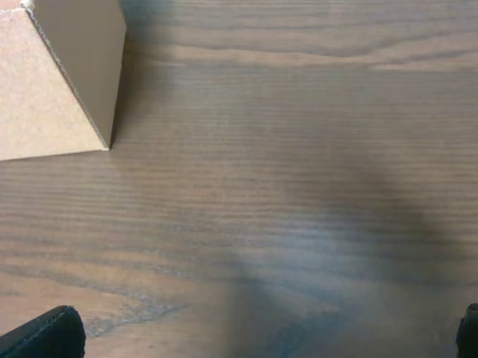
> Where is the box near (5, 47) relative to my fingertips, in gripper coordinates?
0.123 m to the left, 0.059 m up and 0.119 m forward
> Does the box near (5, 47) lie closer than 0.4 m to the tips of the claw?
yep
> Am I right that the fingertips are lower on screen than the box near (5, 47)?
yep
